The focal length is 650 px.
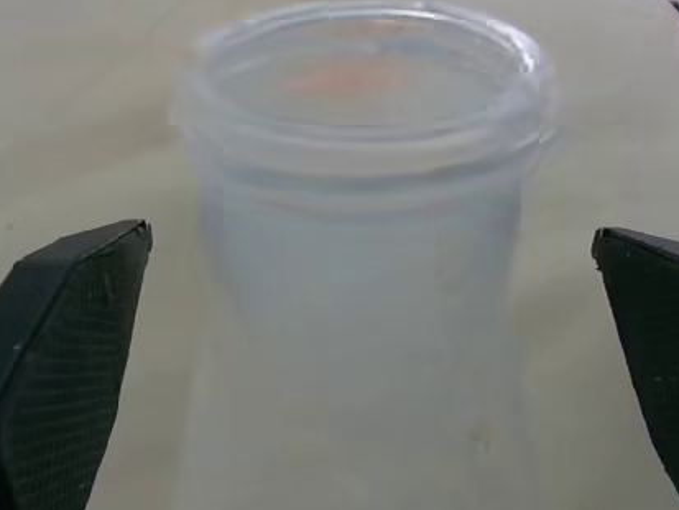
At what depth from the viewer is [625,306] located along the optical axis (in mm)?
95

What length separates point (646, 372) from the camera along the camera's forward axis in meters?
0.087

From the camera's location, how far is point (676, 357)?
0.261ft

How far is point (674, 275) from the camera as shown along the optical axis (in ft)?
0.266

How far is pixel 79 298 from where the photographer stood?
0.073m

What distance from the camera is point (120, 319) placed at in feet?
0.282

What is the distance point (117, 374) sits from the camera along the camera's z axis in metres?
0.085

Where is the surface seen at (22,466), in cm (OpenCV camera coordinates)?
(-3.0, 2.0, 6.1)

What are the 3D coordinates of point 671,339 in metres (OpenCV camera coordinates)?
(0.041, 0.010, 0.081)

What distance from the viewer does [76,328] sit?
0.071 metres

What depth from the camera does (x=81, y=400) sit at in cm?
7.2
